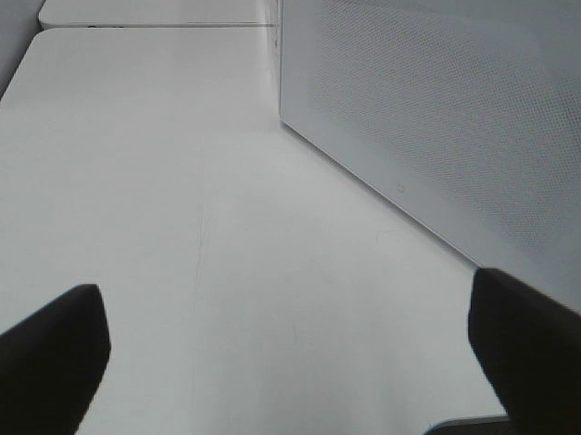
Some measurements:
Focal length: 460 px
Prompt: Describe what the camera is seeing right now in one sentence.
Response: A mostly bare, pale white-grey surface with a grey, finely textured panel at the upper right and dark rounded shapes at the lower left and right edges.

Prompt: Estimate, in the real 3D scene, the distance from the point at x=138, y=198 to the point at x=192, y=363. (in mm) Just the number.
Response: 182

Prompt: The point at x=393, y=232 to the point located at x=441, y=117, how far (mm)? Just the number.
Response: 131

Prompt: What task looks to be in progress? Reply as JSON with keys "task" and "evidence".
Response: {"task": "unclear", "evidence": "nothing is being held and the pale surface is empty"}

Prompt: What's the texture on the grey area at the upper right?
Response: fine dotted mesh-like pattern

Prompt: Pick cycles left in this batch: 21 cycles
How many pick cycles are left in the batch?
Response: There are 21 cycles left in this batch.

